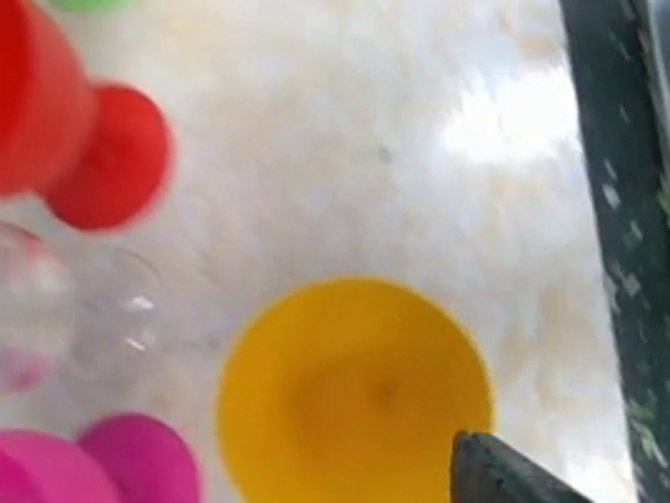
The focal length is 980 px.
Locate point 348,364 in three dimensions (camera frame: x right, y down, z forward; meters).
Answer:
(0.004, 0.036, 0.309)

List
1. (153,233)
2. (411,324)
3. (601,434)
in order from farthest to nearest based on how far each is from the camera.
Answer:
(153,233), (601,434), (411,324)

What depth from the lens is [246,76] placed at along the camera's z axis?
47.6 cm

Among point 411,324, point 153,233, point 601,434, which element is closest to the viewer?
point 411,324

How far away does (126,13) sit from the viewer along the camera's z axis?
1.602 ft

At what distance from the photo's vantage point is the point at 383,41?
0.467 meters

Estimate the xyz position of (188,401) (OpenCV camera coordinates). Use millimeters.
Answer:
(-71, 73, 465)

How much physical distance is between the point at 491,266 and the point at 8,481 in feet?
0.772

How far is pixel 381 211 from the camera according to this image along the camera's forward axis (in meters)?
0.460

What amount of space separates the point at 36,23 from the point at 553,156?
23.7 centimetres

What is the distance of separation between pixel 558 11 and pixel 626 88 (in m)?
0.046

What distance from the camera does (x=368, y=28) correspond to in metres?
0.469

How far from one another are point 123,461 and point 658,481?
246 mm

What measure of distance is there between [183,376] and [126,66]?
0.514 feet

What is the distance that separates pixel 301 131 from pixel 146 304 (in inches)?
4.39

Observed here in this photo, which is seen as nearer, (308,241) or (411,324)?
(411,324)

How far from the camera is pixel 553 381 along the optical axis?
0.440 meters

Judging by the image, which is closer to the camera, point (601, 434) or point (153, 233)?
point (601, 434)

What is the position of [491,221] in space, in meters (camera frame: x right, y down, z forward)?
(0.069, -0.013, 0.452)

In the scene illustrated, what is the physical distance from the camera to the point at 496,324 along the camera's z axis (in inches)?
17.60

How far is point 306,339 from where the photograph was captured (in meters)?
0.302

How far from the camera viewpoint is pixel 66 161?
1.180 feet

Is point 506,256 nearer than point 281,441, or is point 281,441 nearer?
point 281,441
